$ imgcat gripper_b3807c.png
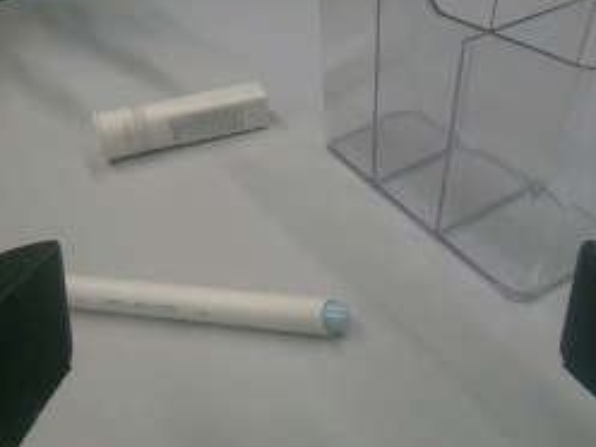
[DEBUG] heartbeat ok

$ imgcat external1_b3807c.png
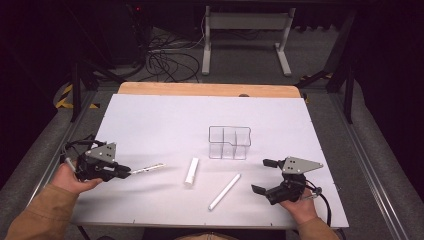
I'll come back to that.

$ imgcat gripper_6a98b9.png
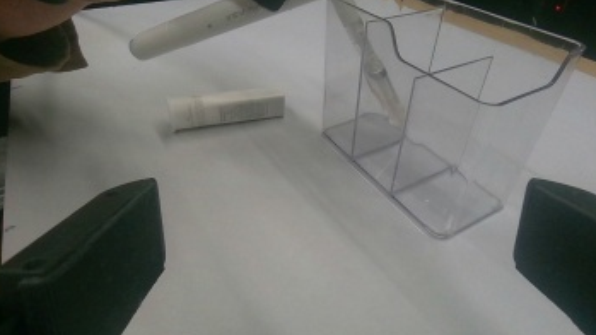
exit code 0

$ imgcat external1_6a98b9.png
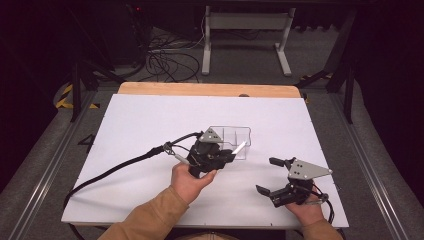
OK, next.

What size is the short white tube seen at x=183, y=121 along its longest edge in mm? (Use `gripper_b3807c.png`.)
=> ~87 millimeters.
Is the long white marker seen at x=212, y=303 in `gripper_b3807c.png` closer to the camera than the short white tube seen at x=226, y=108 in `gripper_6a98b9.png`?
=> Yep.
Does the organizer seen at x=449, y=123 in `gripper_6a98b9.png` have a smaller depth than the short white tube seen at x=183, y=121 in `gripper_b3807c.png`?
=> Yep.
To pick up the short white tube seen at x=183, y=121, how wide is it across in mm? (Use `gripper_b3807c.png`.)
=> ~24 millimeters.
